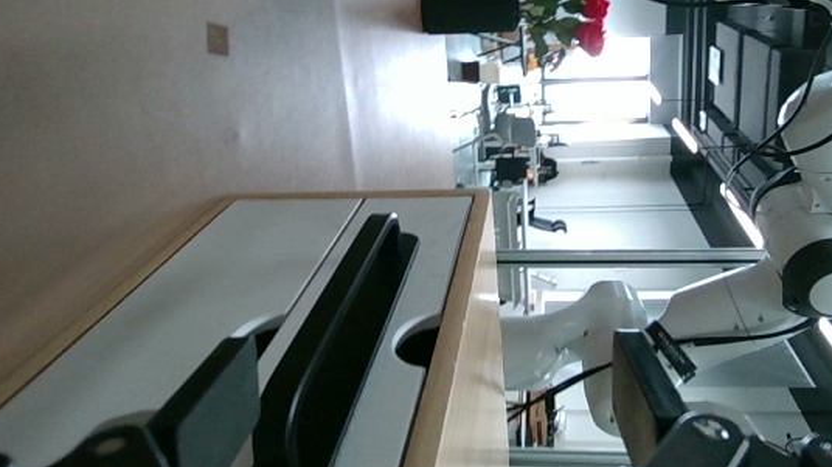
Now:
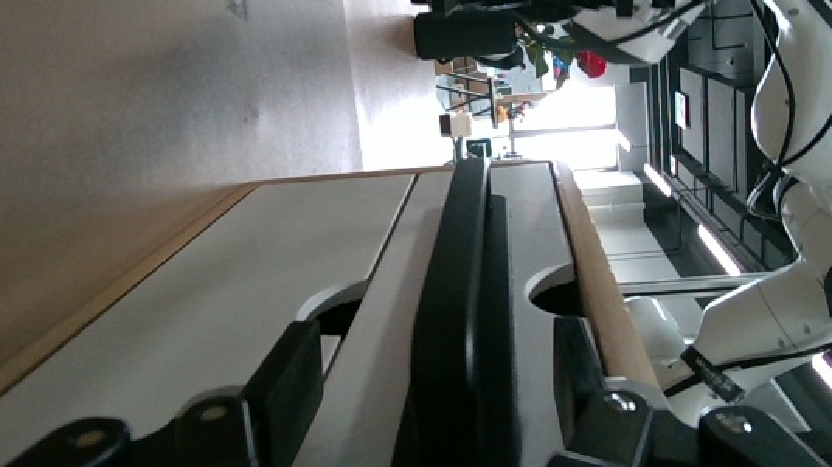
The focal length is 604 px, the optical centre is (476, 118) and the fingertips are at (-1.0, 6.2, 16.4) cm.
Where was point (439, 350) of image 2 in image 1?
[270, 430]
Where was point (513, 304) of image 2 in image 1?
[375, 356]
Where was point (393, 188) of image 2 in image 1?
[339, 213]
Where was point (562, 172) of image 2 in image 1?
[476, 213]
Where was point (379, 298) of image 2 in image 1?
[284, 338]
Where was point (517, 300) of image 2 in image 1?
[381, 351]
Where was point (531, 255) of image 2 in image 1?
[413, 303]
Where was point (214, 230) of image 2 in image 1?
[185, 252]
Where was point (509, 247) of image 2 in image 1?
[399, 294]
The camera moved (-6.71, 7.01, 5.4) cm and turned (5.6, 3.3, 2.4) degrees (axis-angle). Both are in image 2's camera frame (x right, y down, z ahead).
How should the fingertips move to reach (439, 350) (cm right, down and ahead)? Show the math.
In image 1: (270, 430)
Lens distortion: small
Without the rotation = (270, 430) rotated by (-5.6, -3.3, -2.4) degrees = (232, 527)
Disparity in x = 232 − 439 = -207 px
Pixels from centre = 232 − 476 = -244 px
Depth = (focal length × move right − pixels from centre × move ahead) ÷ disparity = (604 × (-6.71) − (-244) × 5.4) ÷ (-207) = (-4052.84 − (-1317.6)) ÷ (-207) = -2735.24 ÷ (-207) = 13.2 cm
Right of the camera = (x − centre x) × depth ÷ focal length = (439 − 476) × 13.2 ÷ 604 = -0.8 cm
Down from the camera = (y − centre y) × depth ÷ focal length = (350 − 118) × 13.2 ÷ 604 = 5.1 cm
From the fingertips = (right, down, depth) − fingertips = (-0.8, 5.1, 13.2) − (-1.0, 6.2, 16.4) = (0.2, -1.1, -3.2) cm
Would closing now pinch that exact spot? maybe
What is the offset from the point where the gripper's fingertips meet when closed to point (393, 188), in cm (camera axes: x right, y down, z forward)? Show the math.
In image 1: (339, 213)
Lens distortion: small
Without the rotation = (339, 213) rotated by (-5.6, -3.3, -2.4) degrees = (304, 283)
Disparity in y = 283 − 188 = 95 px
Pixels from centre = 283 − 118 = 165 px
Depth = (focal length × move down − pixels from centre × move ahead) ÷ disparity = (604 × 7.01 − 165 × 5.4) ÷ 95 = (4234.04 − 891) ÷ 95 = 3343.04 ÷ 95 = 35.2 cm
Right of the camera = (x − centre x) × depth ÷ focal length = (393 − 476) × 35.2 ÷ 604 = -4.8 cm
Down from the camera = (y − centre y) × depth ÷ focal length = (188 − 118) × 35.2 ÷ 604 = 4.1 cm
From the fingertips = (right, down, depth) − fingertips = (-4.8, 4.1, 35.2) − (-1.0, 6.2, 16.4) = (-3.8, -2.1, 18.8) cm
Would closing now pinch that exact spot? no
